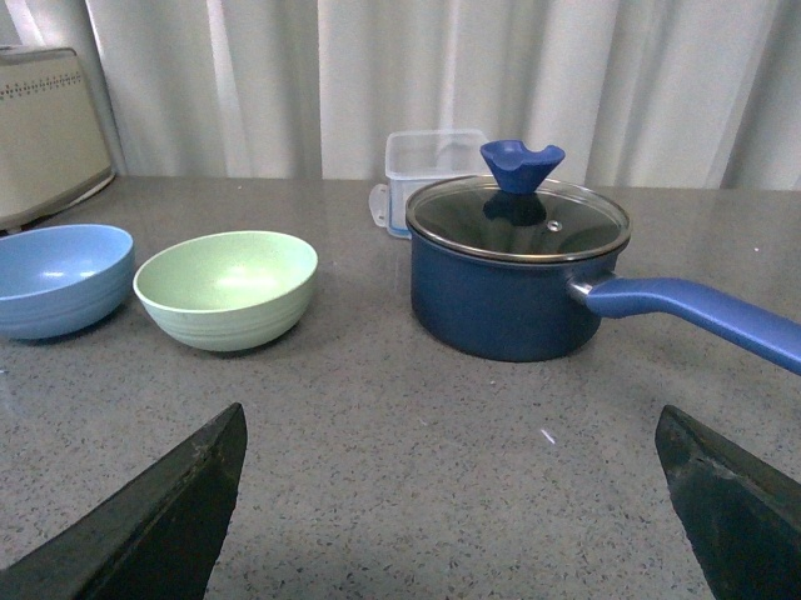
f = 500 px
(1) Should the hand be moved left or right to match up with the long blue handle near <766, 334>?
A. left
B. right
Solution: B
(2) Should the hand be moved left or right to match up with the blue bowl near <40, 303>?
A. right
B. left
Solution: B
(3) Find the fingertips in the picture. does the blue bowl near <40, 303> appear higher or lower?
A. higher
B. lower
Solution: A
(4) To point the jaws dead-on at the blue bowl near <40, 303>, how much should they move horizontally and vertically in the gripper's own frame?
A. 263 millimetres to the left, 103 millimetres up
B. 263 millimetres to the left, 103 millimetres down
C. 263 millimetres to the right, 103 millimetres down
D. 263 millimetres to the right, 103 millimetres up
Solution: B
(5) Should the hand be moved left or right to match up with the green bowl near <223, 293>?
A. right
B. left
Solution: B
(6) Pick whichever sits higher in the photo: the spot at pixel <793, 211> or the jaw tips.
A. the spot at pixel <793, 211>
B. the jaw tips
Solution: A
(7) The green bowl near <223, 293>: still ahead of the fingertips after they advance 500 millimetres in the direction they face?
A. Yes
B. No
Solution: B
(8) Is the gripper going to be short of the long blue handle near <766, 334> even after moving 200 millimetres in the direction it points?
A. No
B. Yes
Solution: A
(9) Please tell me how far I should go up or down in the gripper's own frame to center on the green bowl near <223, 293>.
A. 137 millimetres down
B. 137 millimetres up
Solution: A
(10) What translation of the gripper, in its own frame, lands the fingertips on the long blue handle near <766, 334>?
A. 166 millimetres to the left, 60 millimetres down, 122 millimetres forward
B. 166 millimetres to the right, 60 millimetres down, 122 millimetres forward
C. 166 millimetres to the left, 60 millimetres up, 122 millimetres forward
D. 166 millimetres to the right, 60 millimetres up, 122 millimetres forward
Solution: B
